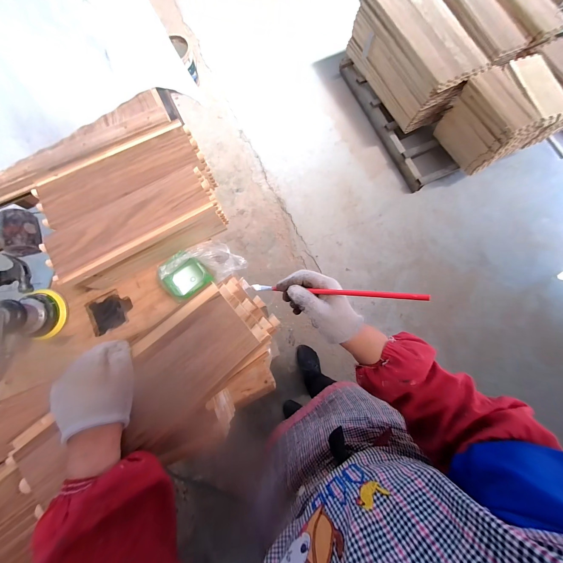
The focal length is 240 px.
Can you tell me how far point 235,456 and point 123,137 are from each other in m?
1.355

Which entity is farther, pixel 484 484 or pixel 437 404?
pixel 437 404

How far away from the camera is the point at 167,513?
0.993 feet

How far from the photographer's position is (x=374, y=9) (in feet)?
3.946

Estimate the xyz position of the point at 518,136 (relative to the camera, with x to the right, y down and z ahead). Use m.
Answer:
(1.078, -0.659, 1.084)

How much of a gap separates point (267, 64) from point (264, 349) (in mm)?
1981

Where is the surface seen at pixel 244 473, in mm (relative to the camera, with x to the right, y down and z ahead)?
(-180, 929, 1153)

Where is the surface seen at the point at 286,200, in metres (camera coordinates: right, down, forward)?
(0.031, -0.475, 1.407)

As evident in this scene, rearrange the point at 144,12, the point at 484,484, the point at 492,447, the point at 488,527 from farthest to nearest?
the point at 144,12 > the point at 492,447 > the point at 484,484 > the point at 488,527

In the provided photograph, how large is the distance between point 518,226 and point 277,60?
1.815 m

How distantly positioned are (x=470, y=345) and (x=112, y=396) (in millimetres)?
1834

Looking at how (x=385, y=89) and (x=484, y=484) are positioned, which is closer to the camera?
(x=484, y=484)

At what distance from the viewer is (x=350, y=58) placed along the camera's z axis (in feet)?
4.756

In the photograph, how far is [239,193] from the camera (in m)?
1.433

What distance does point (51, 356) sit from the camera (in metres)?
0.548

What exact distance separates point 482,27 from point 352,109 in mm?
651

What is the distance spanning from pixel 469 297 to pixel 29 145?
1.916 m

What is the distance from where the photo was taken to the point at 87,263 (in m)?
0.472

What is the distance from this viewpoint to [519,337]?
133.8 cm

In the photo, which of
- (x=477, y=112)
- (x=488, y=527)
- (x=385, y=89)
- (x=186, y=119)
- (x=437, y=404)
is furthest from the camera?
(x=186, y=119)

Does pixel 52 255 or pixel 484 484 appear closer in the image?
pixel 484 484

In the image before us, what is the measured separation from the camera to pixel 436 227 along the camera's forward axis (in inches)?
53.16

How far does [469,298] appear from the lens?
136.1 centimetres
